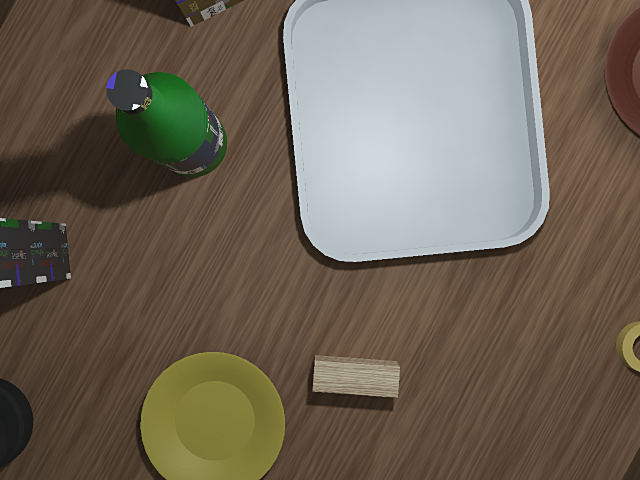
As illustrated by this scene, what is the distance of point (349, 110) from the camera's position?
87.8 centimetres

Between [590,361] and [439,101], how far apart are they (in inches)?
13.03

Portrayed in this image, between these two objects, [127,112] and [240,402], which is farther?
[240,402]

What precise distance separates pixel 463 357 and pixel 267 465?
24.3 centimetres

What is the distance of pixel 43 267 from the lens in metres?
0.796

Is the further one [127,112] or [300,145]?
[300,145]

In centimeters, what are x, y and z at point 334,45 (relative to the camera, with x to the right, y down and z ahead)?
(1.6, -21.4, 87.9)

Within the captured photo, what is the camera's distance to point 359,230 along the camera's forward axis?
2.879 ft

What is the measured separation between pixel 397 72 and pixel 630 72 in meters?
0.255

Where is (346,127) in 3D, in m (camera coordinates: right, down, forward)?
(0.029, -0.124, 0.878)

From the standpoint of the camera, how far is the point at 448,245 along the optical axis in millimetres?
845

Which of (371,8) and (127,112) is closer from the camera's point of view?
(127,112)

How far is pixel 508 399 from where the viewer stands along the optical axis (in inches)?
34.62

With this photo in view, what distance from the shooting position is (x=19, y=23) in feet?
2.894

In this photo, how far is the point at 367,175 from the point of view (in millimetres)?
878

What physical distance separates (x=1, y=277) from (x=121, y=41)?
32.1 cm

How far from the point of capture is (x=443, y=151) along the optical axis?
878 millimetres
